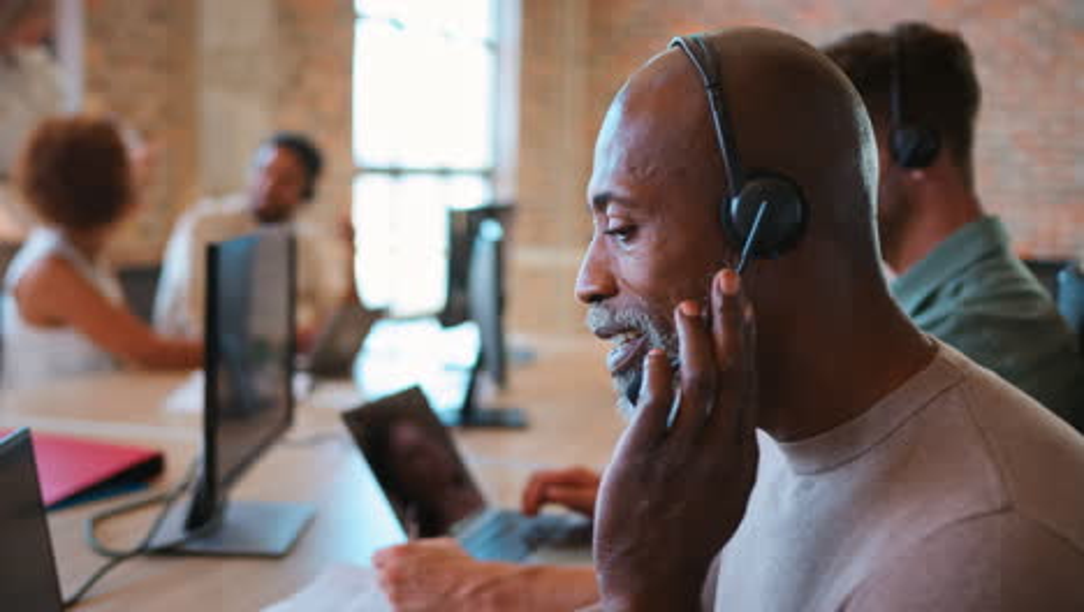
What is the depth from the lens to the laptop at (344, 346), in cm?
296.1
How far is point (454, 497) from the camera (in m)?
1.59
